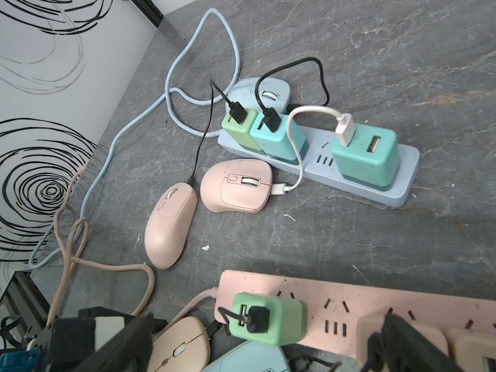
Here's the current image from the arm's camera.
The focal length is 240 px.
the pink power strip @ column 427, row 311 horizontal offset from tool tip = Right 10 centimetres.
fingertip approach offset of the green charger @ column 268, row 319 = 4 centimetres.
depth to the pink power strip @ column 427, row 311 = 15 centimetres.
